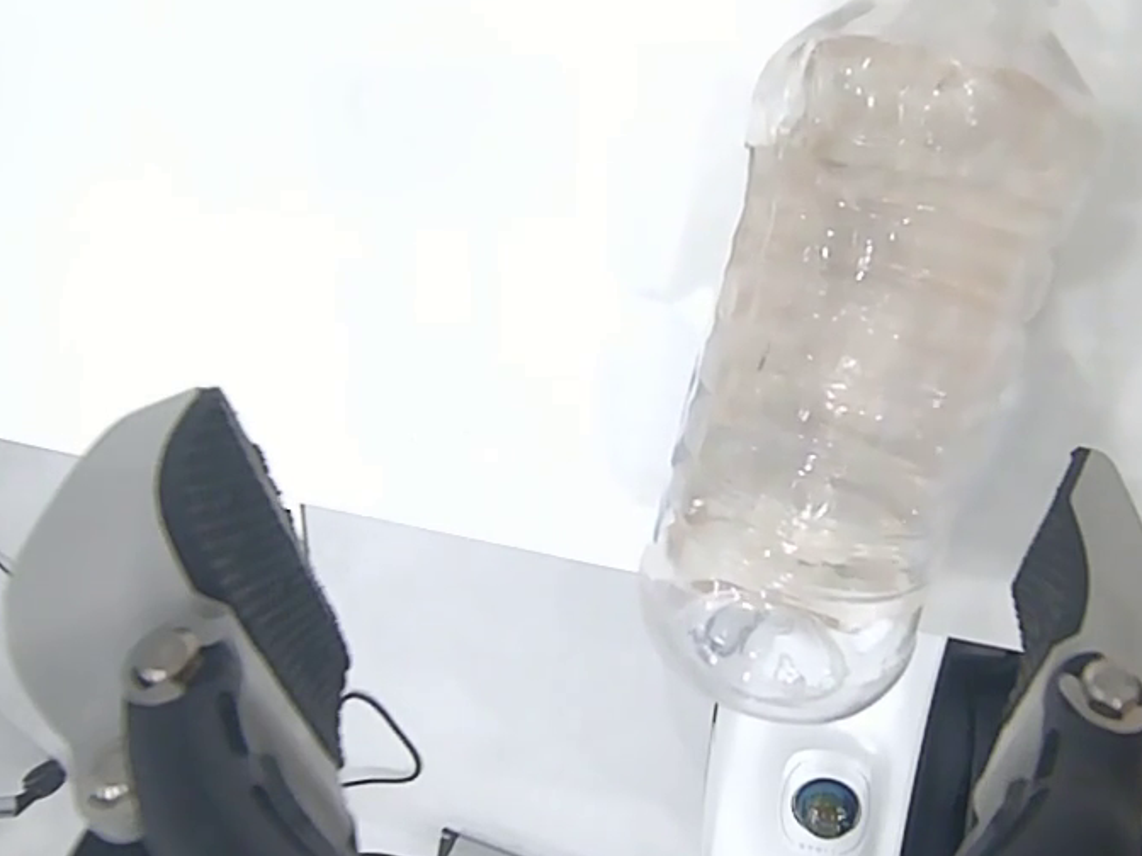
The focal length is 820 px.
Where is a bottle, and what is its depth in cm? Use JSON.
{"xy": [876, 309], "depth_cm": 15.0}
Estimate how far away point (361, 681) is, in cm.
112.9
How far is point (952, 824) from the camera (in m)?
0.590
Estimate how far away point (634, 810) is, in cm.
110.7
